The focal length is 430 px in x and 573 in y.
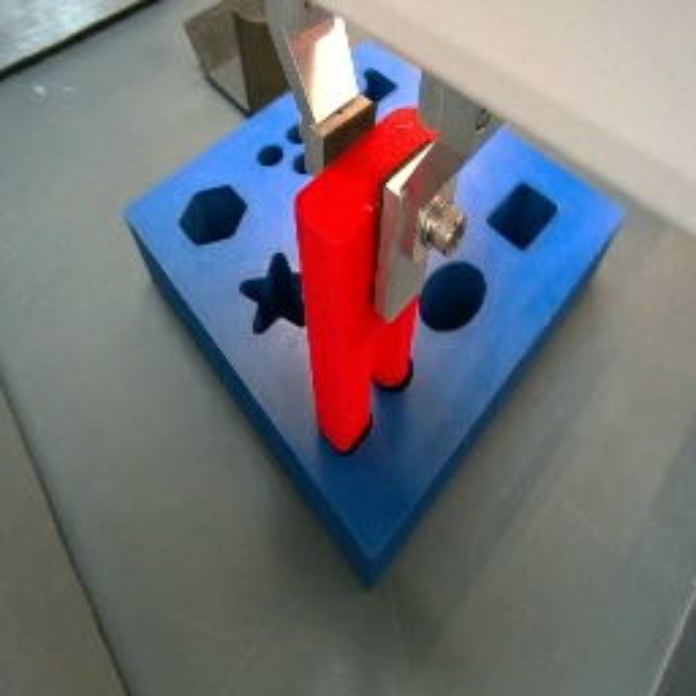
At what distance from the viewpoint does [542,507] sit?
237mm

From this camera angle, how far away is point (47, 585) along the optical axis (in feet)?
0.679

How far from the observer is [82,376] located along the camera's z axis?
280mm

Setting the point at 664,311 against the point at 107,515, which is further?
the point at 664,311

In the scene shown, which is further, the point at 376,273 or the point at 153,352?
the point at 153,352

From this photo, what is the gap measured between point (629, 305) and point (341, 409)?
24.1 centimetres

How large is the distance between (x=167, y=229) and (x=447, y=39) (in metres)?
0.231

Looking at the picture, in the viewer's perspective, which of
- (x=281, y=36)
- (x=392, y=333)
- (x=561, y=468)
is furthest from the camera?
(x=561, y=468)

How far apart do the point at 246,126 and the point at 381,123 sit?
20.5 centimetres

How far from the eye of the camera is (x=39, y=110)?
0.413 m

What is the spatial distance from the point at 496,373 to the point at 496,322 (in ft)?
0.082

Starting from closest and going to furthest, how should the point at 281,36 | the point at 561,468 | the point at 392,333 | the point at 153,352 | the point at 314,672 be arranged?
the point at 281,36 → the point at 392,333 → the point at 314,672 → the point at 561,468 → the point at 153,352

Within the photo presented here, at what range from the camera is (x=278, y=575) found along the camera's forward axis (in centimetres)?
22.5

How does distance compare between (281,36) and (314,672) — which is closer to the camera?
(281,36)

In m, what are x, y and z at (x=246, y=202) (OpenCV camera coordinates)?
(-0.061, -0.072, 0.276)

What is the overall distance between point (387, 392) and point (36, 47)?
49.2 centimetres

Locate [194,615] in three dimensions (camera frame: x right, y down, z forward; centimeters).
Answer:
(-7.5, 10.2, 21.7)

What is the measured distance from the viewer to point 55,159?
379 millimetres

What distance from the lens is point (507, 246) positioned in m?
0.254

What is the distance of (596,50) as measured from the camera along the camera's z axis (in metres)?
0.060

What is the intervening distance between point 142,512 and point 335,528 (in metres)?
0.114

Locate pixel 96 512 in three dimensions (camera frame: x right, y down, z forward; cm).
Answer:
(-13.9, 6.9, 24.1)

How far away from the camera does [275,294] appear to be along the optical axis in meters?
0.265
